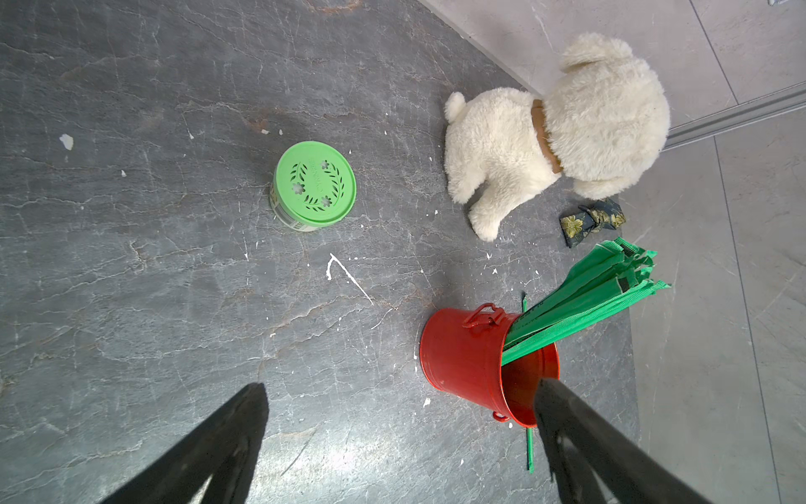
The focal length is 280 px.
- To get the green-lidded jar closer to the gripper, should someone slide it left or right in the camera image?
= right
- Looking through the camera, which side of the white plush dog does the green-lidded jar not sit on, left or right?
= right
- Viewing the camera frame correctly, on which side of the gripper is the white plush dog, right or left?
= right
- With a dark bar growing down from the image's top, would the white plush dog stay uncovered longer than the green-lidded jar?
= no
